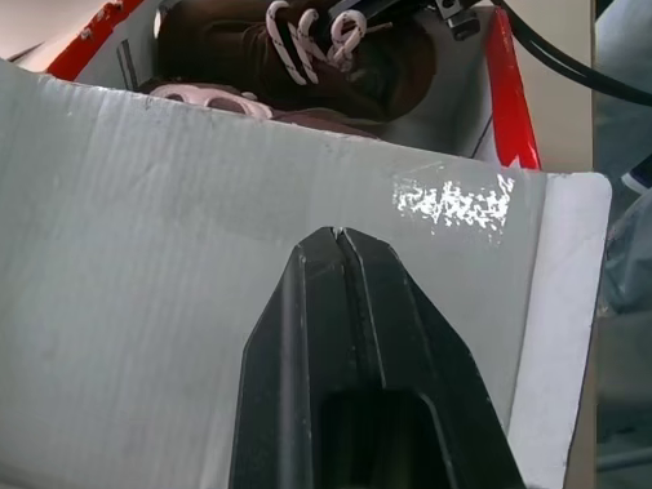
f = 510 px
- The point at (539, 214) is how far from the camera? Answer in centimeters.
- About 13.1cm from the camera.
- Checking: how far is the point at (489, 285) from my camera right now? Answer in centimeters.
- Looks like 12.8cm.
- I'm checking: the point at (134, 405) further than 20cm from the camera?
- No.
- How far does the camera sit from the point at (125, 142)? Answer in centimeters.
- Depth: 13.6cm.
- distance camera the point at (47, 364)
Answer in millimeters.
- Roughly 131mm.
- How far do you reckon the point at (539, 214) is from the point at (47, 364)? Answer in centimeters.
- 13.3cm or so.
